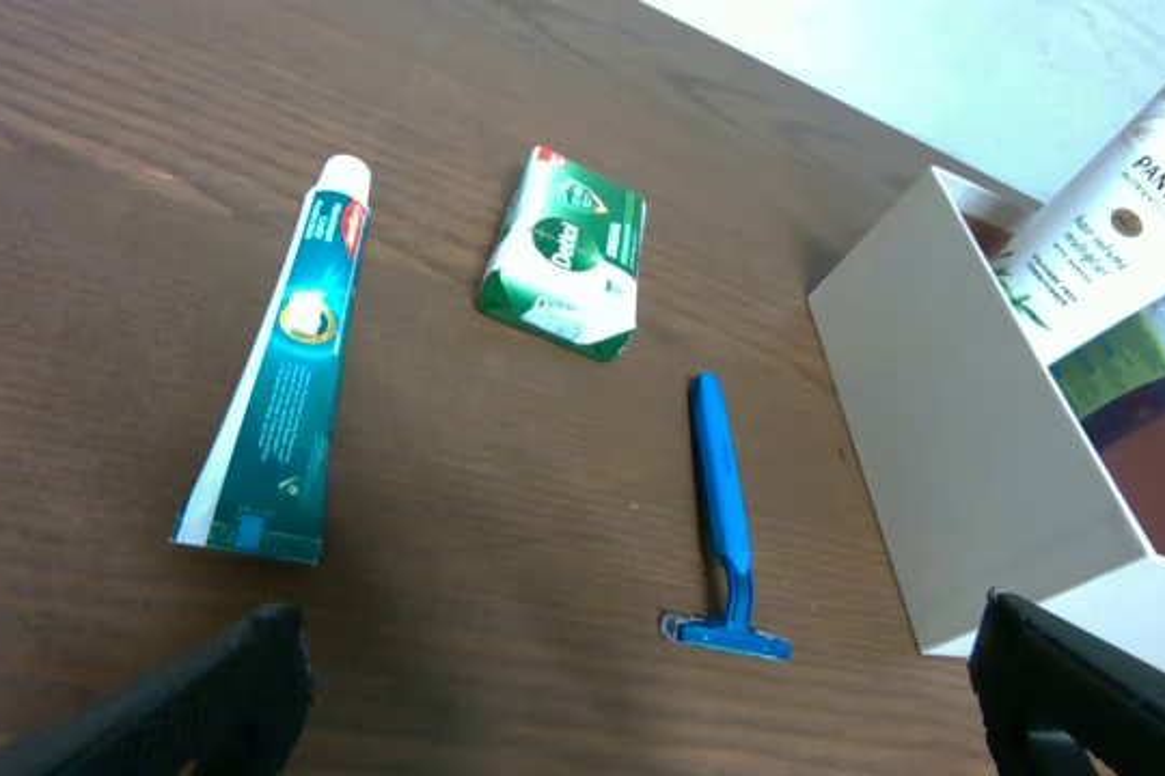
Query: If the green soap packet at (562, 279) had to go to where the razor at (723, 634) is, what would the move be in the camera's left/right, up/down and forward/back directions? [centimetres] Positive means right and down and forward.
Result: [5.4, 11.6, -3.7]
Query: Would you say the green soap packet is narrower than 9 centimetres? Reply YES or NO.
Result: YES
